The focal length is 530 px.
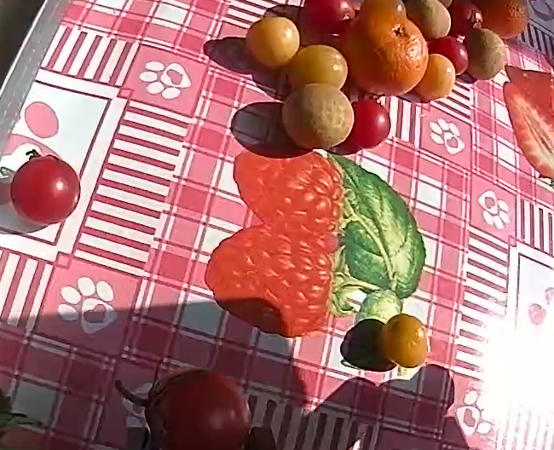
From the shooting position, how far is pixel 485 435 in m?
0.200

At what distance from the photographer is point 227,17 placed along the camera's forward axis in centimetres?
23.0

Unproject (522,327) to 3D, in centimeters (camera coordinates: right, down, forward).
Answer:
(11.6, 4.3, 22.4)

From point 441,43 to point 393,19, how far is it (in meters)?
0.046

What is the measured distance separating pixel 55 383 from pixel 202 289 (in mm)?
60

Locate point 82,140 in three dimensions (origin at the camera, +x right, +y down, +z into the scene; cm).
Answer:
(-7.2, -3.3, 18.7)

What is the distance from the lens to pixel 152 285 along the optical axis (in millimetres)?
176

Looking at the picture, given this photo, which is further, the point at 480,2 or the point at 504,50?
the point at 480,2

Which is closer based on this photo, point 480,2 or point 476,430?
point 476,430

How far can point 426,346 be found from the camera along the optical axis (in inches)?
7.38

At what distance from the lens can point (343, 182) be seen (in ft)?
0.710

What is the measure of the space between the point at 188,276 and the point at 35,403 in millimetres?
68

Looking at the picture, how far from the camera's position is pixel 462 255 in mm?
225

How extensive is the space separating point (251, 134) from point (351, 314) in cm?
8.0

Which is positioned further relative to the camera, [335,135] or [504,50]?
[504,50]

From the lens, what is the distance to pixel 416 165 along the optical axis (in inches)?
9.17

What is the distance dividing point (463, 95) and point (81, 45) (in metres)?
0.188

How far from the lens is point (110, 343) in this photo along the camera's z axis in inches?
6.49

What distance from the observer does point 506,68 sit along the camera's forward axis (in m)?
0.287

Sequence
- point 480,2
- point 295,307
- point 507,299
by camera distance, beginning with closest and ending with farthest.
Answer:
point 295,307, point 507,299, point 480,2

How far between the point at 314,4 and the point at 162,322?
0.158 meters

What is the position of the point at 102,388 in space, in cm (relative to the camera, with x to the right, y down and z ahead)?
(-5.6, 5.3, 15.9)

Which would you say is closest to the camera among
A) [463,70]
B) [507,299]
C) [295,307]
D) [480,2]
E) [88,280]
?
[88,280]
